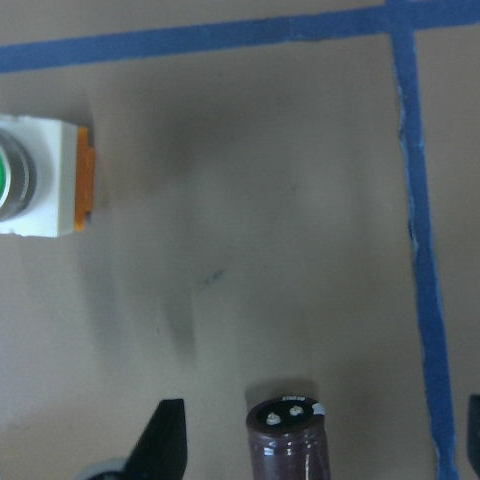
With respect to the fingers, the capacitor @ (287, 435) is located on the left.
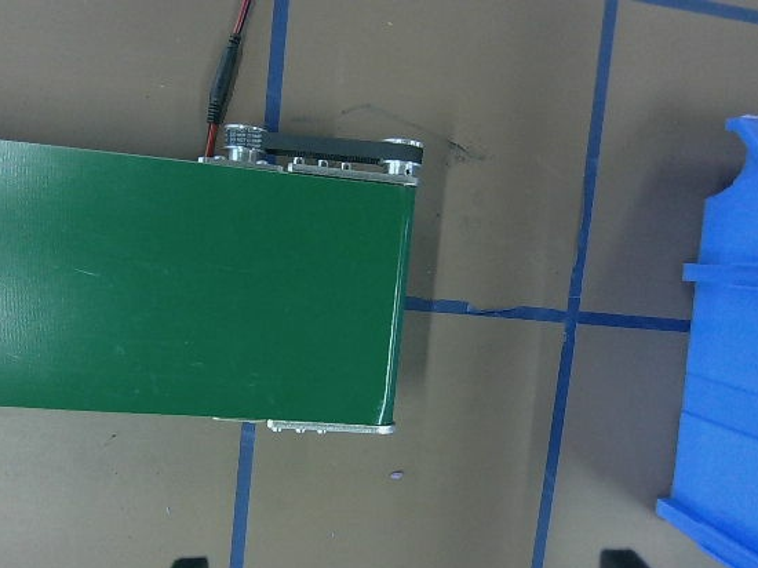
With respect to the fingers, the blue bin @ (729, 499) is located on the right.
